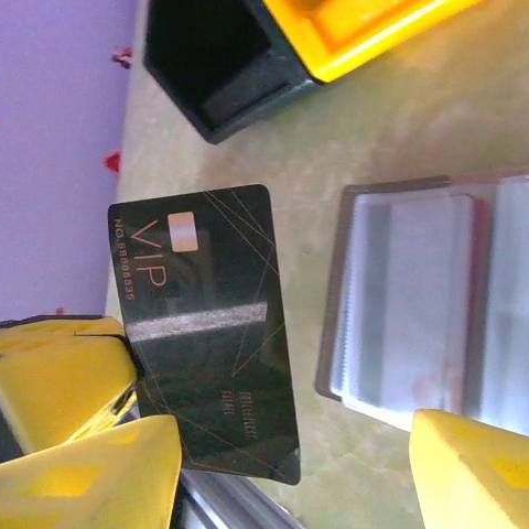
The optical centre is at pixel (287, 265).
Q1. Report x, y, z in centimeters for the dark VIP card, relative to the camera, with axes x right, y down, z forward.
A1. (-2.3, 1.9, 12.5)

